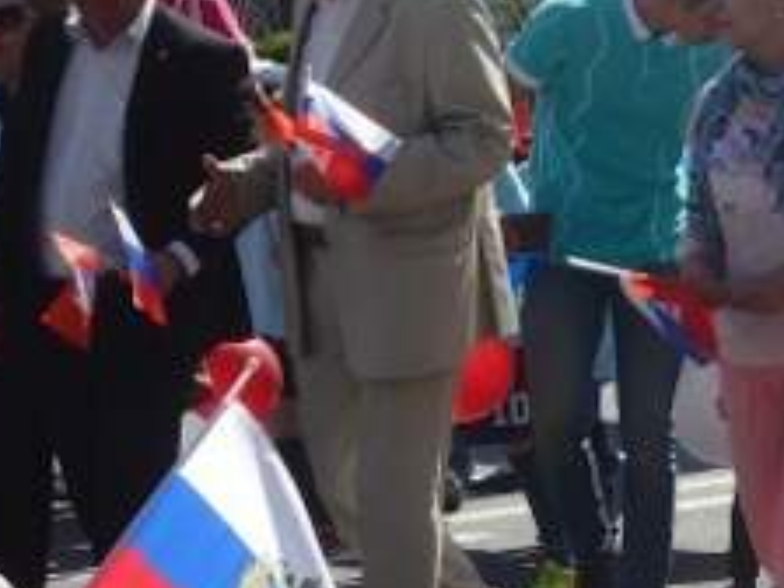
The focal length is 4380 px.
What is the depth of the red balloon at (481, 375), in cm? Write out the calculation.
Endpoints: (496, 337), (474, 424)
Physical span ≈ 23.6 cm
Apparent span = √((496 − 474)² + (424 − 337)²) = 90 px
Depth = focal length × physical span / apparent span = 4380 × 23.6 / 90 = 1148.5 cm
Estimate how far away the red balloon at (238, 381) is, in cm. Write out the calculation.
Endpoints: (197, 379), (285, 379)
Physical span ≈ 15.8 cm
Apparent span = 285 − 197 = 88 px
Depth = focal length × physical span / apparent span = 4380 × 15.8 / 88 = 786.4 cm
